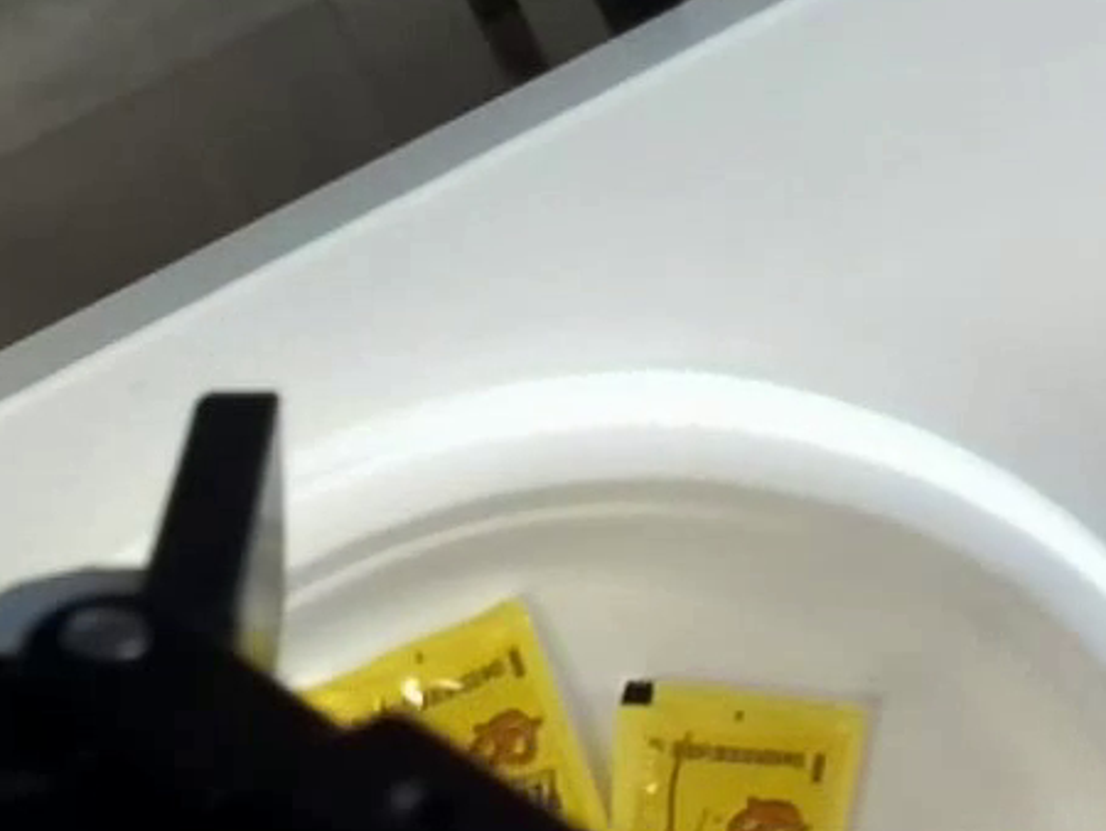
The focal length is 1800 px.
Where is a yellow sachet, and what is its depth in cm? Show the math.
Location: (733, 753)
Edge pixels: (618, 777), (853, 794)
Span in pixels = sqrt((853 - 618)^2 + (794 - 777)^2) = 236 px
Actual span: about 3.7 cm
Distance from the camera = focal length * actual span / span in pixels = 1800 * 3.7 / 236 = 28.2 cm
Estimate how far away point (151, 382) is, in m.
0.259
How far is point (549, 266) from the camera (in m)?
0.264
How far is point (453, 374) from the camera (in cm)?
26.5
